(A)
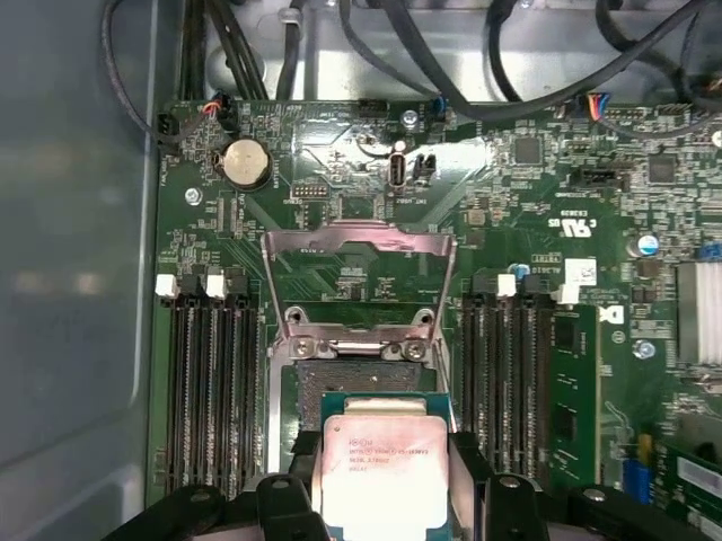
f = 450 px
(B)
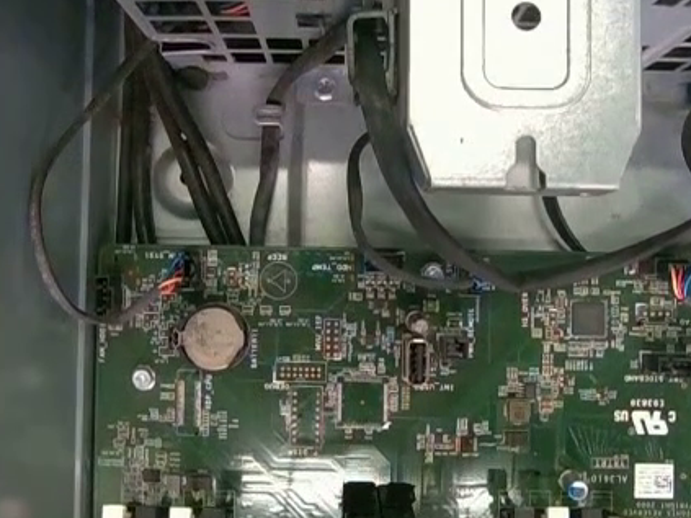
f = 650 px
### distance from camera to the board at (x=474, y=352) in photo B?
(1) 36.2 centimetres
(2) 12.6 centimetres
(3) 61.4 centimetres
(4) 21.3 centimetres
(4) 21.3 centimetres

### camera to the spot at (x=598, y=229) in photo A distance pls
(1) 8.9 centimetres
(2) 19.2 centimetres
(2) 19.2 centimetres

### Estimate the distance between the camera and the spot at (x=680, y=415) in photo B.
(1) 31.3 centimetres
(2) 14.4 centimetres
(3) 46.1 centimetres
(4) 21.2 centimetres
(4) 21.2 centimetres

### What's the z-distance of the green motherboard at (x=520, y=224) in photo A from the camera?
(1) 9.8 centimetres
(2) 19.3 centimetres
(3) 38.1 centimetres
(2) 19.3 centimetres

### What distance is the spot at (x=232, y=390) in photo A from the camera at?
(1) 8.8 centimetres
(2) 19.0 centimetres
(2) 19.0 centimetres

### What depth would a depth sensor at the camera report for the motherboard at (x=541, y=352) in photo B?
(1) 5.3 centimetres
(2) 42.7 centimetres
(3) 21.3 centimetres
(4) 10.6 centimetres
(3) 21.3 centimetres

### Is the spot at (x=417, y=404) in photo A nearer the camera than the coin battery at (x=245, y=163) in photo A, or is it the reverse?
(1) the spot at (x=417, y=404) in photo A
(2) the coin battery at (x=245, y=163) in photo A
(1) the spot at (x=417, y=404) in photo A

